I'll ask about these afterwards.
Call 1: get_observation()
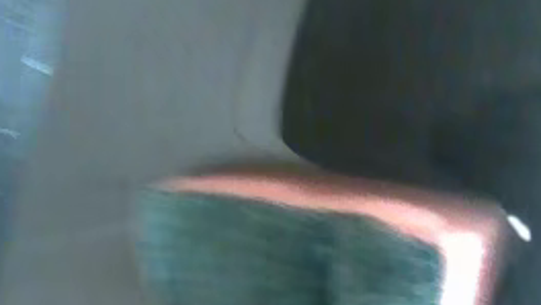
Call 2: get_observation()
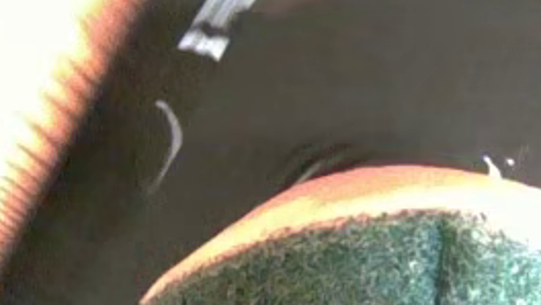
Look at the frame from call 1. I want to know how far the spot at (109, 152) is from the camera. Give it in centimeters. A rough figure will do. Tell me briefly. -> The camera is 14 centimetres from the spot at (109, 152).
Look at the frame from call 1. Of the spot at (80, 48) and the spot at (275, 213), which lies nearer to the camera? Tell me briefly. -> Should be the spot at (275, 213).
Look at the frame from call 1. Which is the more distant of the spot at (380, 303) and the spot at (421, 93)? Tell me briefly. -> The spot at (421, 93) is deeper.
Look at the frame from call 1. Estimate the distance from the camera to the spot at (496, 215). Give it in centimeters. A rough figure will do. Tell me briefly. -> I'd estimate 11 centimetres.
